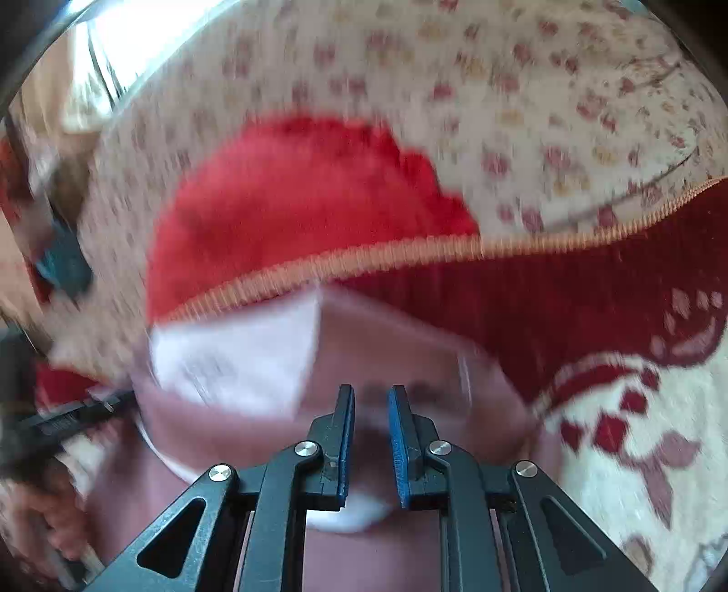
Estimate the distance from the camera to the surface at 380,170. Roughly 18.0 cm.
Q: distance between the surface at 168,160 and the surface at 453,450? Roughly 48.5 cm.
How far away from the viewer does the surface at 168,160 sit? Roughly 29.4 cm.
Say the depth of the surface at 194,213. Roughly 19.5 cm.
